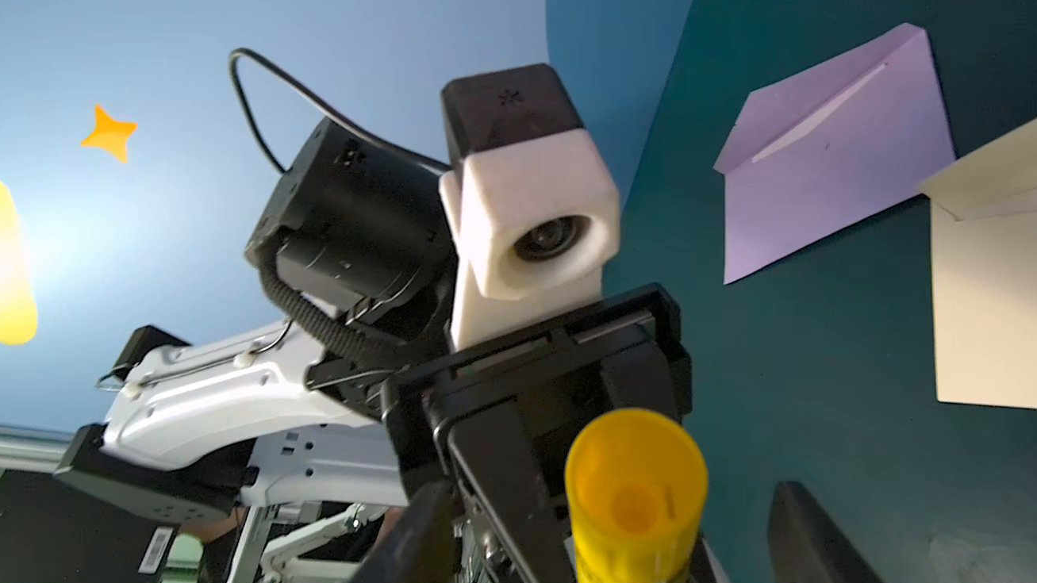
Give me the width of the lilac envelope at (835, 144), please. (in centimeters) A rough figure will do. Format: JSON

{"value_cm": 12}

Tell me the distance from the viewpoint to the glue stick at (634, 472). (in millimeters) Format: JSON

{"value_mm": 99}

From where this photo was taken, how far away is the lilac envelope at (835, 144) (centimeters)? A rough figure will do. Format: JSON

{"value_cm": 41}

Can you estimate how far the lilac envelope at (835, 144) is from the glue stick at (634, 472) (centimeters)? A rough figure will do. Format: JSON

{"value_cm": 37}

